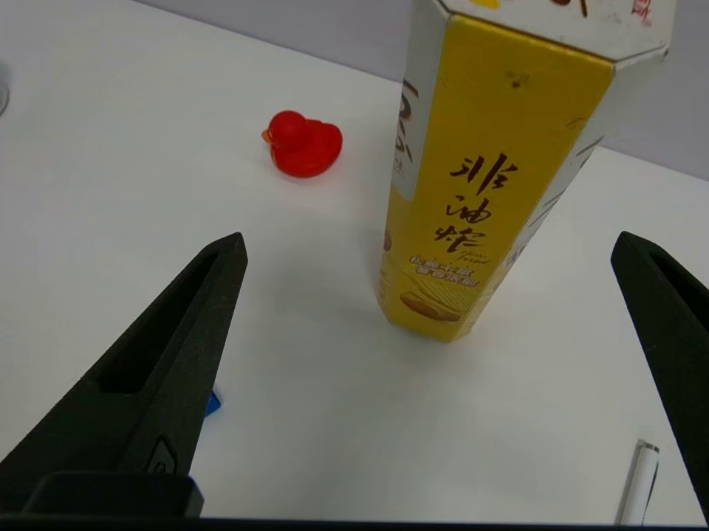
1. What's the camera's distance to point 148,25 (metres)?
0.427 metres
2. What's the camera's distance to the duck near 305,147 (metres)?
0.332 metres
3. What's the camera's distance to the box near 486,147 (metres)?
0.133 metres
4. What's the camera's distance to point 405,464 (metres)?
0.258 metres
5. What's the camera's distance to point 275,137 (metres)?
0.321 metres
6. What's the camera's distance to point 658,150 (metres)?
0.339 metres
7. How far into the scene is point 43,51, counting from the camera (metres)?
0.412 metres
